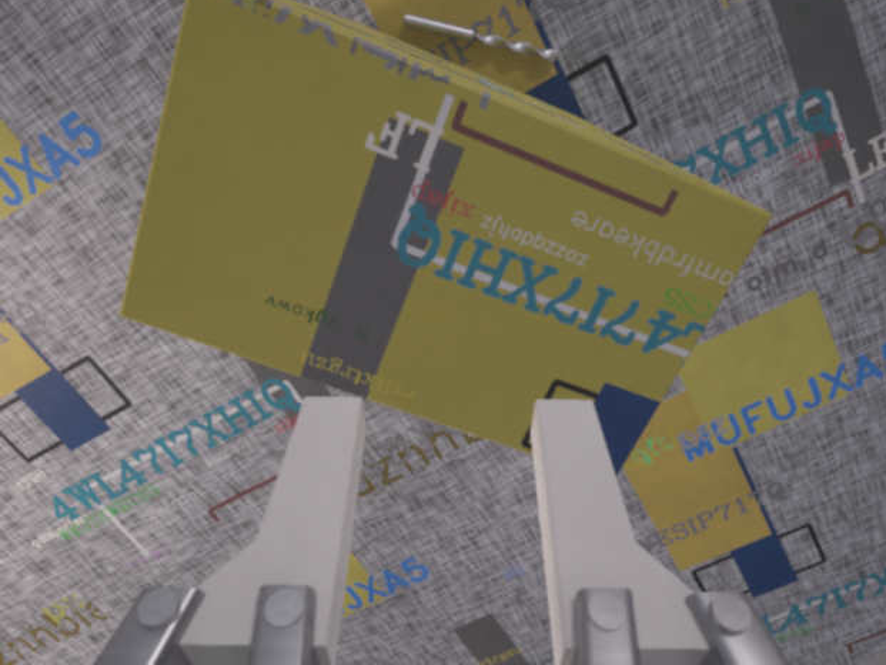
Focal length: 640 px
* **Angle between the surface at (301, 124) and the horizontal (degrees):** 0°
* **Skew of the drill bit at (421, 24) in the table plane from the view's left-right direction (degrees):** 12°
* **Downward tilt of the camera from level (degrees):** 66°
